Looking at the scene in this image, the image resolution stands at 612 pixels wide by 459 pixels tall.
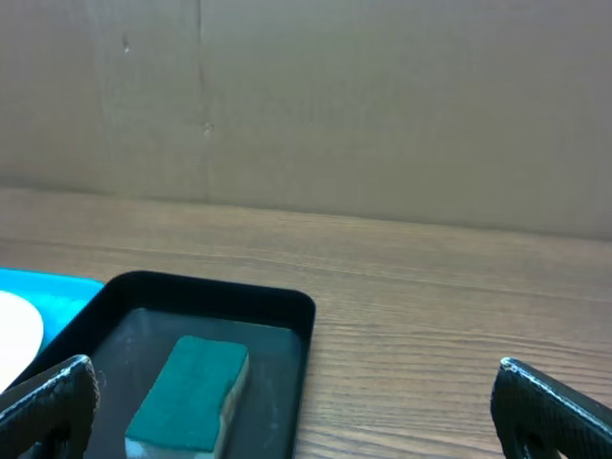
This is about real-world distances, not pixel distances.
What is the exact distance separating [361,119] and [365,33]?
10.3 cm

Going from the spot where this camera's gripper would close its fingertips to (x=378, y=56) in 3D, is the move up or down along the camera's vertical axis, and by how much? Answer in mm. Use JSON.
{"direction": "up", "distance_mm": 247}

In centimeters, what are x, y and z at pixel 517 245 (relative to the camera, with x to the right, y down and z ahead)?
(29.0, 2.2, 57.7)

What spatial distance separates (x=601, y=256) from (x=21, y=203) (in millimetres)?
818

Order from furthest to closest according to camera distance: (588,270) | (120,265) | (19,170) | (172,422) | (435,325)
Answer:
(19,170) > (588,270) > (120,265) > (435,325) > (172,422)

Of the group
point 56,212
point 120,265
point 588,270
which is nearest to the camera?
point 120,265

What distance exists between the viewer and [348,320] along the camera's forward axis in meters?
0.407

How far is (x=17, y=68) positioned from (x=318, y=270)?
0.502m

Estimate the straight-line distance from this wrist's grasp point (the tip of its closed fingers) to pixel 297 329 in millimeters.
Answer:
285

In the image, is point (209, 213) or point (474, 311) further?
point (209, 213)

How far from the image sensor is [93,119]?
581mm

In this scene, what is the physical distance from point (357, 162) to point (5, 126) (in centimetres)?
52.6

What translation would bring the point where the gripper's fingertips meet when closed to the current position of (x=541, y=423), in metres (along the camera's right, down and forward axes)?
(0.047, 0.002, -0.016)

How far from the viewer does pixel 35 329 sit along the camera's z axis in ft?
1.081

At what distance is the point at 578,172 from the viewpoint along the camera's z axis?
21.89 inches

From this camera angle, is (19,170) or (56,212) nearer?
(56,212)

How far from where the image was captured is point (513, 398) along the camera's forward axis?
0.088m

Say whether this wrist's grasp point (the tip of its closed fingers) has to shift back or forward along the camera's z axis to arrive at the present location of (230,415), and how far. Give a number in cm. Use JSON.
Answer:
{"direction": "forward", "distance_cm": 18.2}

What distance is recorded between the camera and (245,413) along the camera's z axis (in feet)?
0.976

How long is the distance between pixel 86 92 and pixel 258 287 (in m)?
0.407

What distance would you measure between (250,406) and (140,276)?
0.520 feet

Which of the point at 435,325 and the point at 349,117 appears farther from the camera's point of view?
the point at 349,117

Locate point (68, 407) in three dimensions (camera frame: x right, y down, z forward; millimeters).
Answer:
(-49, 36, 83)

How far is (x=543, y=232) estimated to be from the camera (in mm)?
602

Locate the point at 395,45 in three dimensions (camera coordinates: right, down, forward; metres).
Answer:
(0.109, -0.224, 0.503)

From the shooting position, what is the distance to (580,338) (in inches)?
16.04

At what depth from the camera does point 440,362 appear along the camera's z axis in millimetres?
363
